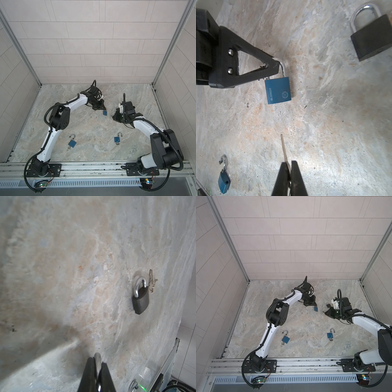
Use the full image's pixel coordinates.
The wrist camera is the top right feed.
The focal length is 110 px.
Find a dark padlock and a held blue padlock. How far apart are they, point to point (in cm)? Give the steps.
Dark padlock: pixel (372, 40), depth ≈ 11.0 cm
Held blue padlock: pixel (277, 90), depth ≈ 16.6 cm
Offset across the image ≈ 10.7 cm
Depth offset = 16.6 - 11.0 = 5.6 cm
Distance = √(offset across the image² + depth offset²) = √(10.7² + 5.6²) = 12.1 cm
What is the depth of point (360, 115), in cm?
12.7
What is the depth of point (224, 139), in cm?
33.9
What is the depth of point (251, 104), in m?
0.25
